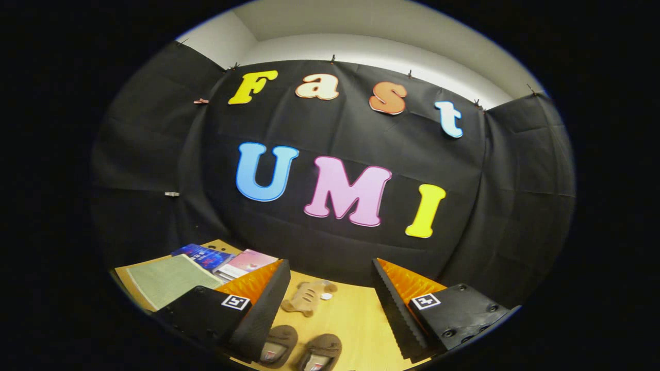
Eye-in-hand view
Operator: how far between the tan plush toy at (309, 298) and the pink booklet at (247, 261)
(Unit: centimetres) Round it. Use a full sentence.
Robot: From the tan plush toy at (309, 298) to the pink booklet at (247, 261) it is 29 cm.
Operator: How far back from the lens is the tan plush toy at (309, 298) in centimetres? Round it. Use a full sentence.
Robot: The tan plush toy at (309, 298) lies at roughly 46 cm from the camera.
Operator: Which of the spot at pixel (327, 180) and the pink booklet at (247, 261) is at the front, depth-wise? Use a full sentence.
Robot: Of the spot at pixel (327, 180) and the pink booklet at (247, 261), nearest the camera position is the pink booklet at (247, 261).
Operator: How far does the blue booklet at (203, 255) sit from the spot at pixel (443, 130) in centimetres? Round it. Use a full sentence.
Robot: The blue booklet at (203, 255) lies at a distance from the spot at pixel (443, 130) of about 138 cm.
